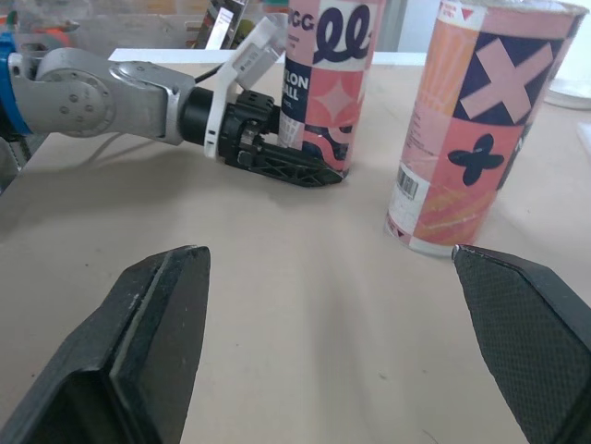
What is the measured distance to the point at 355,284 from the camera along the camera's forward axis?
223mm

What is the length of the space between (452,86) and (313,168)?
4.92 inches

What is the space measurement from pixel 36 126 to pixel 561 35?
1.123ft

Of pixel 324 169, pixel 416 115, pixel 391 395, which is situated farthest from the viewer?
pixel 324 169

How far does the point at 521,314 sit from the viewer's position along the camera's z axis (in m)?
0.073

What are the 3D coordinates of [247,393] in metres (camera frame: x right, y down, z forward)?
(-0.022, 0.078, 0.163)

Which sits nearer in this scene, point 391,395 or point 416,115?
point 391,395

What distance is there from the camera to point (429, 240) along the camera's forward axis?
24.1cm

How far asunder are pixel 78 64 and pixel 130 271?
0.854ft

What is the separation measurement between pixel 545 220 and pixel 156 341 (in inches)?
12.68

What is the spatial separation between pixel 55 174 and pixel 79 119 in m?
0.055

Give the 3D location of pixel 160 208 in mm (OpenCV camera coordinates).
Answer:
(-103, -10, 272)

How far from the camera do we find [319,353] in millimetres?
182

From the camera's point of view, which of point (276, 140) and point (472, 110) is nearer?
point (472, 110)

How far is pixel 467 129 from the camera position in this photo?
0.193 m

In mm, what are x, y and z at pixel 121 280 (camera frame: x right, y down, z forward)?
(-35, 12, 71)

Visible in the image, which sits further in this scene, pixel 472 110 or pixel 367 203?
pixel 367 203

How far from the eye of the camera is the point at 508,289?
77 millimetres

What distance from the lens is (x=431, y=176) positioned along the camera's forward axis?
0.218 m

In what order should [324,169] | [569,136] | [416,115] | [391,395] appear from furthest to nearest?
[569,136]
[324,169]
[416,115]
[391,395]

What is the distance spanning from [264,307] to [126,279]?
13.8 centimetres

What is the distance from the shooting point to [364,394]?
167 millimetres

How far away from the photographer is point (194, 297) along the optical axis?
0.083 metres
